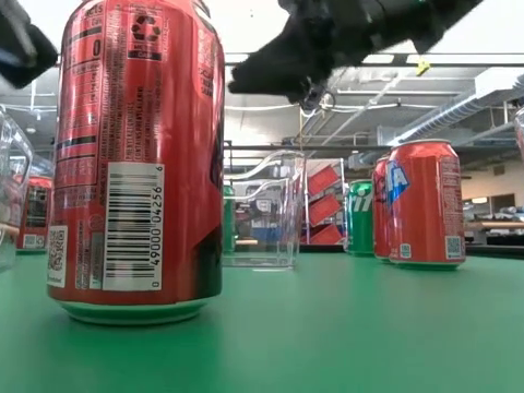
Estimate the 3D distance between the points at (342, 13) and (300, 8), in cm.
11.0
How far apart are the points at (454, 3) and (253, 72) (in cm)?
21.2
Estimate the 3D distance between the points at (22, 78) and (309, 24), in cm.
28.9
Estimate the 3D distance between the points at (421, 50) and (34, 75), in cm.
40.7
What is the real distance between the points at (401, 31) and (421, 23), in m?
0.023
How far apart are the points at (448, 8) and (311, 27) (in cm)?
16.0
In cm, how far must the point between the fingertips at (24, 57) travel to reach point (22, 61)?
0.4
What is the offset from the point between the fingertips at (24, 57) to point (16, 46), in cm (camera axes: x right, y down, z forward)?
-0.4, -0.7, -0.4
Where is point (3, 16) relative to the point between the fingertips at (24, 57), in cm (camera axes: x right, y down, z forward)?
-1.4, -2.9, -0.3
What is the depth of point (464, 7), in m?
0.351
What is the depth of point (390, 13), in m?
0.340
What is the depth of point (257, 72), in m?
0.337
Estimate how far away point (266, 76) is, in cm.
33.9
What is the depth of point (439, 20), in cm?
35.1
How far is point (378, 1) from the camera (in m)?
0.342
